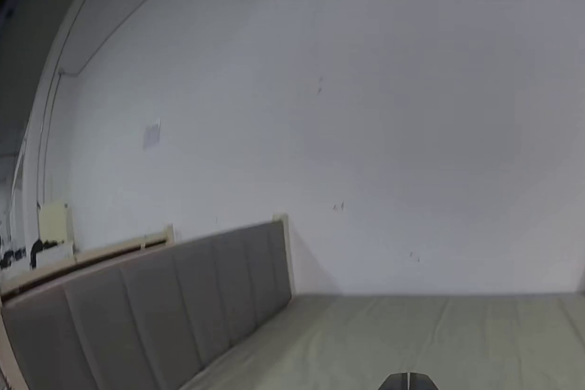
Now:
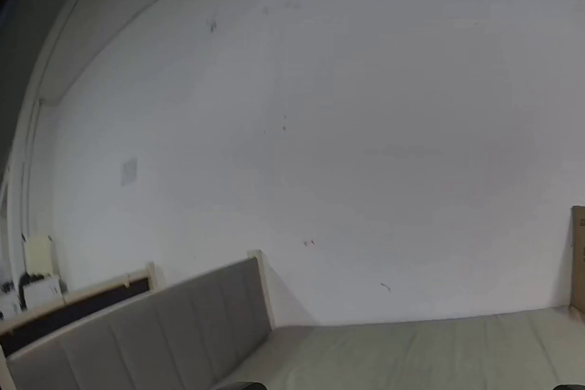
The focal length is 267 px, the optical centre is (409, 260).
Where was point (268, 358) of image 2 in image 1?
[288, 324]
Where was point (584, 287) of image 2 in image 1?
out of view
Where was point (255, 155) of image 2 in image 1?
[286, 117]
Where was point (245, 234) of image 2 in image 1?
[271, 198]
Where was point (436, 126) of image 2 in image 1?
[476, 98]
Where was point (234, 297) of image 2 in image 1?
[256, 259]
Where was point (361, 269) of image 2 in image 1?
[390, 238]
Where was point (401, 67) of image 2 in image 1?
[441, 38]
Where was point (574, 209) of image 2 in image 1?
out of view
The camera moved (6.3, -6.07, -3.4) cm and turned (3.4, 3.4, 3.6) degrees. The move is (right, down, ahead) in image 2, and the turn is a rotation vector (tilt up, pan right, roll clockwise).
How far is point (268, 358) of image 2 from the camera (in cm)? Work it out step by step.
Match in image 1: (288, 324)
Lens distortion: too large to triangulate
Estimated depth ≈ 88.9 cm
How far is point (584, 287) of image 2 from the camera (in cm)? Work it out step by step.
Match in image 1: out of view, so can't triangulate
Estimated depth ≈ 107.9 cm
